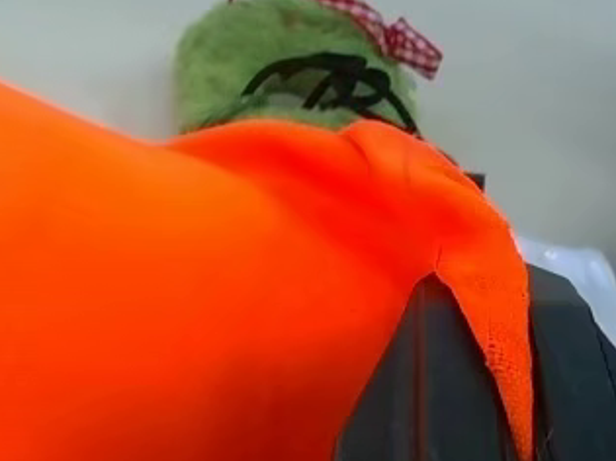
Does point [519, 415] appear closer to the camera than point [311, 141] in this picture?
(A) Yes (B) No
(A)
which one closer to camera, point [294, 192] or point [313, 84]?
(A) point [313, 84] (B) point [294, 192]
(B)
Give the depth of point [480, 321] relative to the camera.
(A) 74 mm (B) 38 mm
(A)
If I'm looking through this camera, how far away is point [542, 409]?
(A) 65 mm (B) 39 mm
(A)
